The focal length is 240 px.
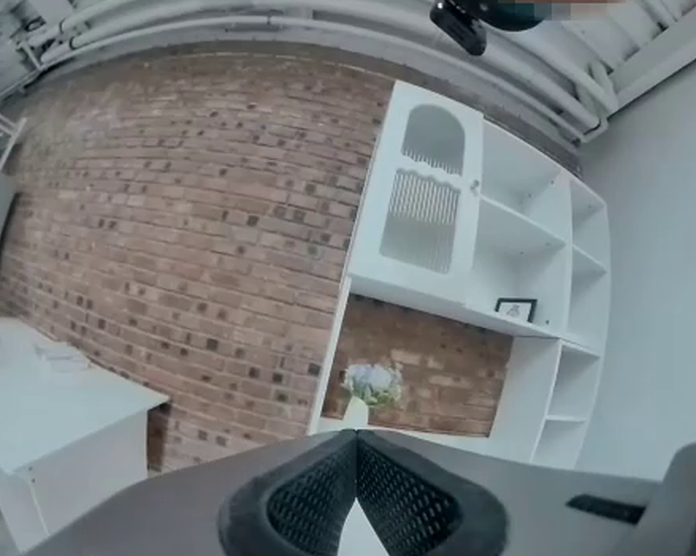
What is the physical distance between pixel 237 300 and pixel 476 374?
964mm

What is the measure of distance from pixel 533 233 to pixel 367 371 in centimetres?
70.0

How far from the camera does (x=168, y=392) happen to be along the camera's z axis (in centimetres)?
70.5

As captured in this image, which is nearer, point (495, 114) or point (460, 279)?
point (460, 279)

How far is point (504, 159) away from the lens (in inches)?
30.83

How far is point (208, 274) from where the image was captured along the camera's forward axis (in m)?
0.798

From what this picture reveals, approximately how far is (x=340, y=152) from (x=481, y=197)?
58.3cm

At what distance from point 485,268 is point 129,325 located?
1.402 metres

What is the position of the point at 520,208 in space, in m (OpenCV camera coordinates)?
(0.757, -0.329, 0.918)

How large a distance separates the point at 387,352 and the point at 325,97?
3.737ft

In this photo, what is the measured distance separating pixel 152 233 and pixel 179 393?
2.056 feet

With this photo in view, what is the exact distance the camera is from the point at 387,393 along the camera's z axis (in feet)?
1.926

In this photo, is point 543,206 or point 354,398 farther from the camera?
point 543,206

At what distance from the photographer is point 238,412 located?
0.724 m

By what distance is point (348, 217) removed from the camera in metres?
0.890

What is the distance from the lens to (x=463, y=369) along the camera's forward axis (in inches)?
33.05

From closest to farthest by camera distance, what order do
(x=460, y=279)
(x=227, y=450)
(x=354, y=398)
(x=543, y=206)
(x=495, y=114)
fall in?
(x=460, y=279), (x=354, y=398), (x=227, y=450), (x=543, y=206), (x=495, y=114)

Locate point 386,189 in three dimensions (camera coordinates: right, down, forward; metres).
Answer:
(0.091, -0.218, 0.571)

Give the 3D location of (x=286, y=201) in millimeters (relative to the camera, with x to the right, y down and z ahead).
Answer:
(-229, -287, 875)

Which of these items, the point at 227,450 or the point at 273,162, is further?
the point at 273,162

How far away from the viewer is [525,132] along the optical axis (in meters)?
1.129

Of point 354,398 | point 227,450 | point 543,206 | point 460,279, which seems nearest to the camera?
point 460,279

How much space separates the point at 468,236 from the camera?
57.4 cm
